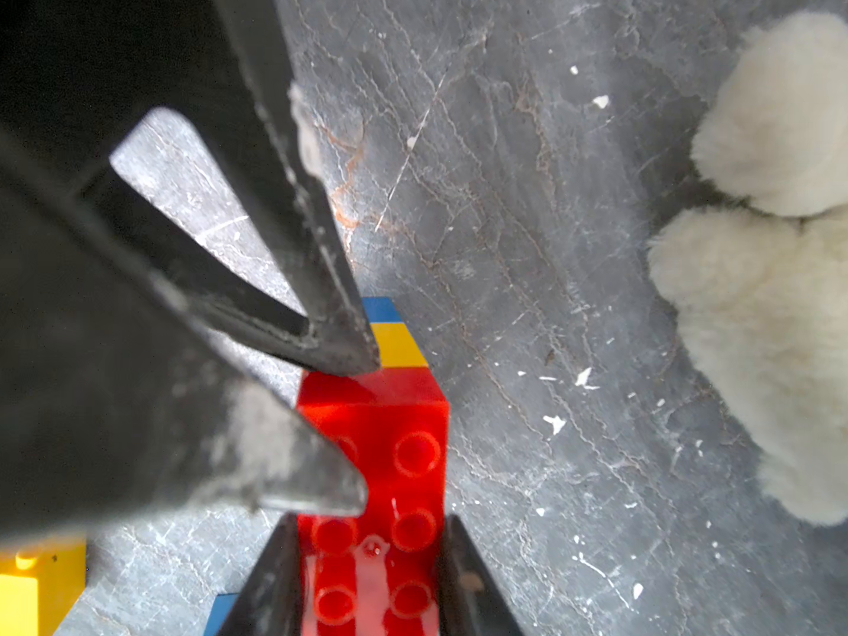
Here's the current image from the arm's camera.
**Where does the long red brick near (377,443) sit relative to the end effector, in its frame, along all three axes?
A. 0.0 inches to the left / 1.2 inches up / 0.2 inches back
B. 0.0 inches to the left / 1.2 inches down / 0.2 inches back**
A

